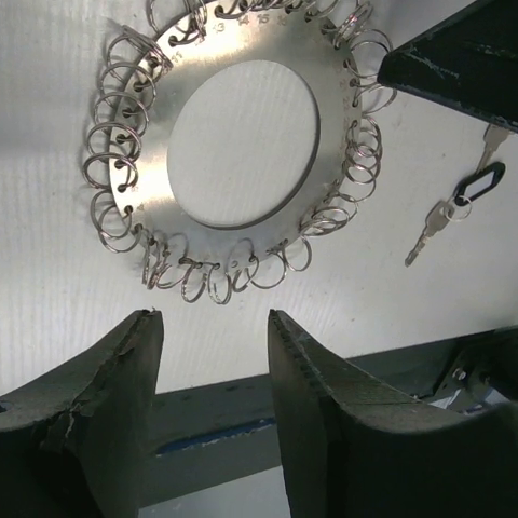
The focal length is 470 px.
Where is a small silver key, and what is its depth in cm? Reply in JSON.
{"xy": [444, 210], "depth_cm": 29.9}
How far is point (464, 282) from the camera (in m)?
0.356
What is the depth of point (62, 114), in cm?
17.0
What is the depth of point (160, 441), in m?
0.306
